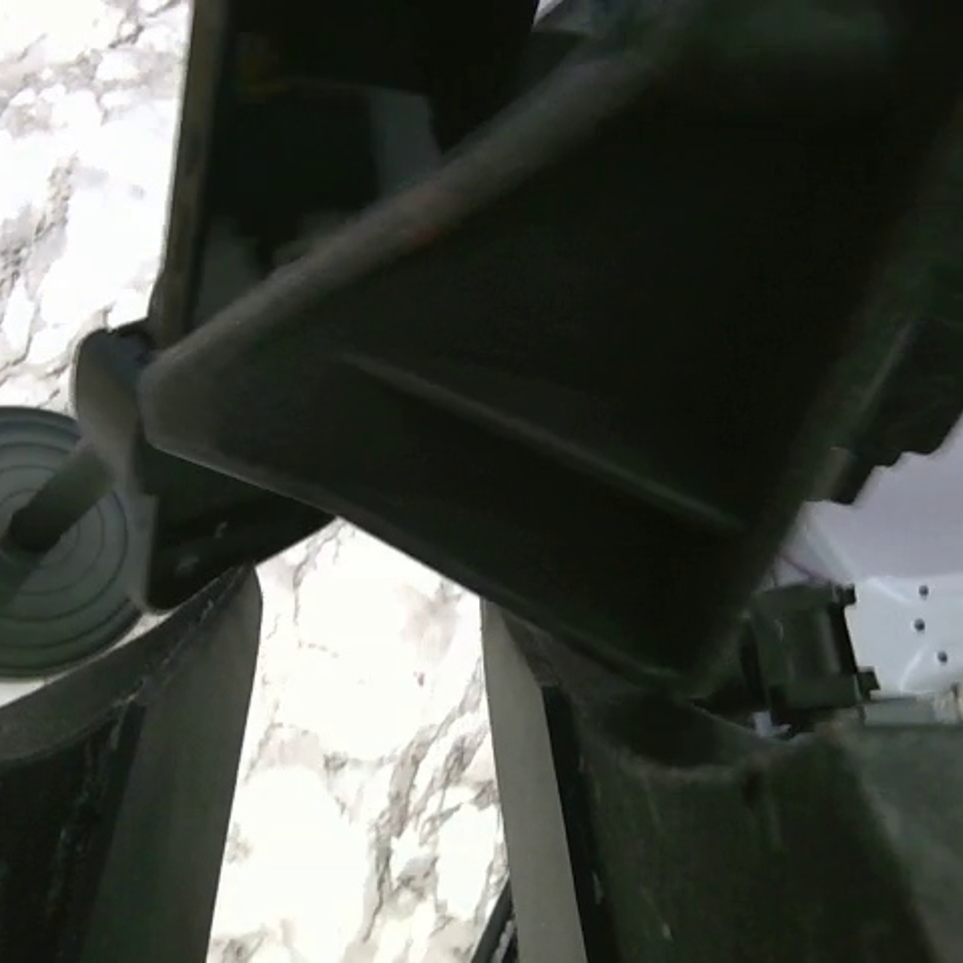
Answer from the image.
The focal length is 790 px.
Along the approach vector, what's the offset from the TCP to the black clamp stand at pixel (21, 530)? roughly 10.1 centimeters
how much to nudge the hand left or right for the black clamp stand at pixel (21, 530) left 14.1 centimeters
